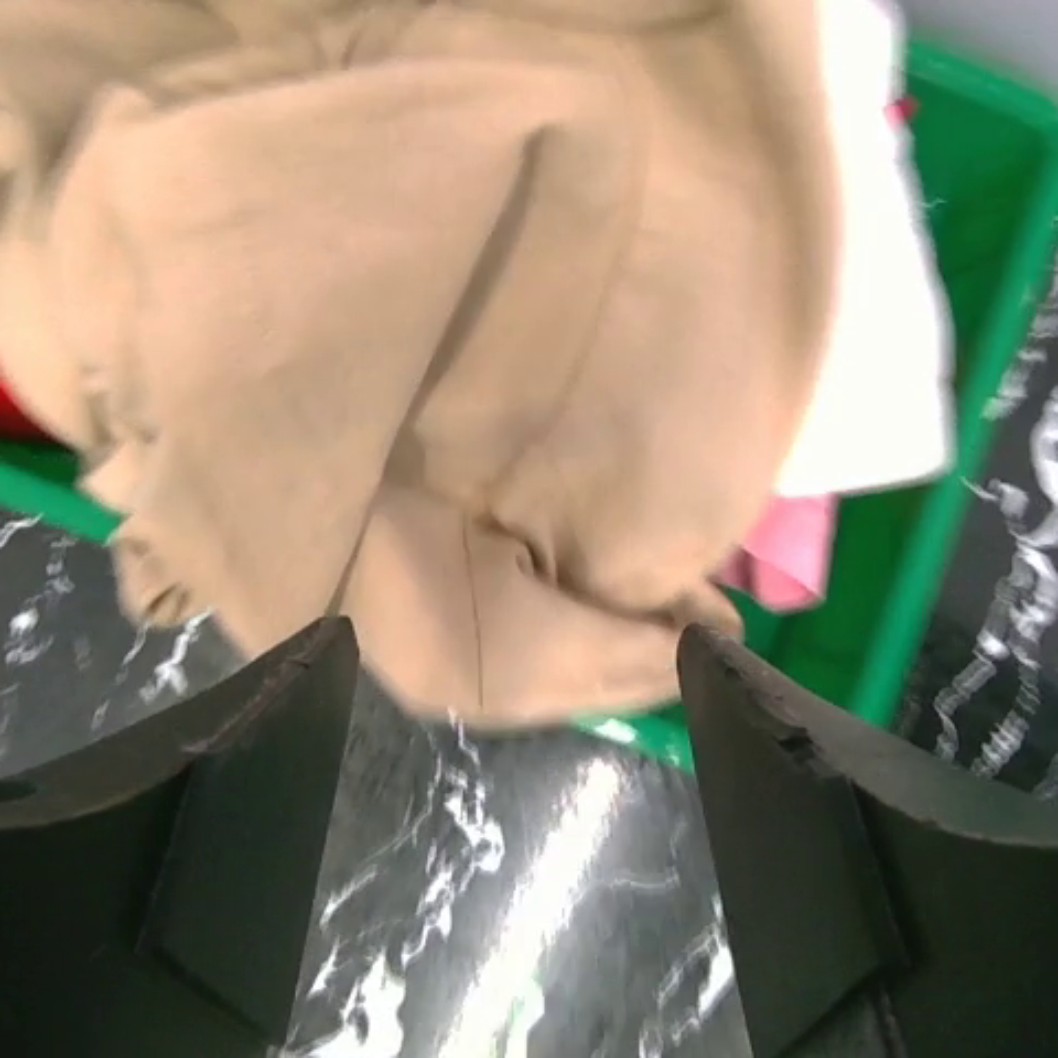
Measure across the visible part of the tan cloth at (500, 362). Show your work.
True size ≈ 21.0 cm
Edge pixels: (1, 362), (816, 362)
Size in the image = 816 - 1 = 815 px
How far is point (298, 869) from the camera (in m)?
0.116
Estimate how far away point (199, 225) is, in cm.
16.8
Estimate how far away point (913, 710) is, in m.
0.331
